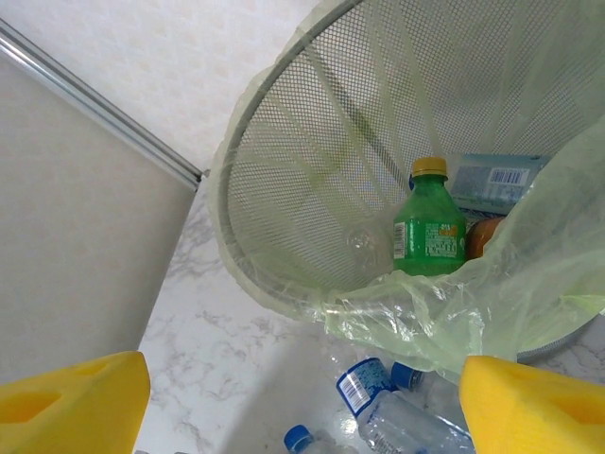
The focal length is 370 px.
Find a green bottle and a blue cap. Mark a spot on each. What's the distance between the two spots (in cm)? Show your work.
Green bottle: pixel (429, 229), depth ≈ 30.3 cm
Blue cap: pixel (406, 377), depth ≈ 37.1 cm
Gap across the image ≈ 14.8 cm
Depth gap = 37.1 − 30.3 = 6.8 cm
Straight-line distance = √(gap across the image² + depth gap²) = √(14.8² + 6.8²) = 16.3 cm
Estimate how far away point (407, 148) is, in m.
0.40
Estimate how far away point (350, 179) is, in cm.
39.4
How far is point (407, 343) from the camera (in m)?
0.15
